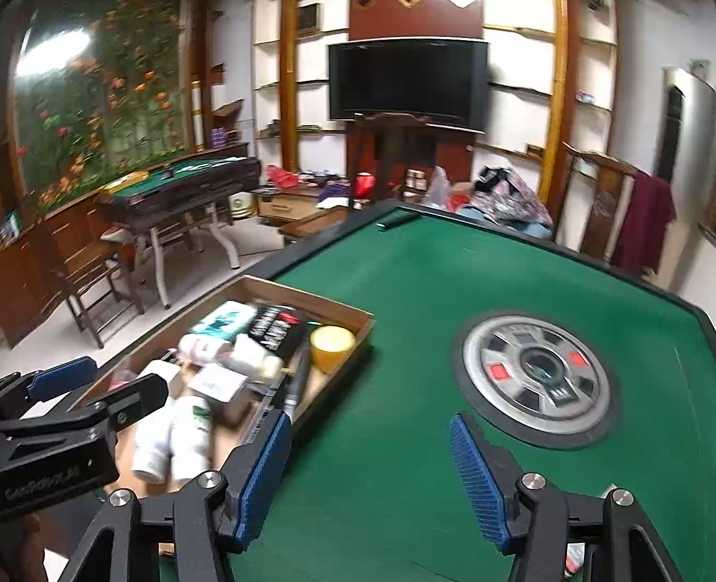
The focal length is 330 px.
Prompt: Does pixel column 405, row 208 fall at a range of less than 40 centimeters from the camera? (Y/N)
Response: N

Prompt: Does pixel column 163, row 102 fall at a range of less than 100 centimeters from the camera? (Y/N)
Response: N

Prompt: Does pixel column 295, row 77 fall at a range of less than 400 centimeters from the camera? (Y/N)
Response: Y

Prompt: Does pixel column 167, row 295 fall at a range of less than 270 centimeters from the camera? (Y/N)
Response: Y

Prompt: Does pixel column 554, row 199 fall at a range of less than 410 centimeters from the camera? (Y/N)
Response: Y

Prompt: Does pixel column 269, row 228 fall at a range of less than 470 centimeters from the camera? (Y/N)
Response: Y

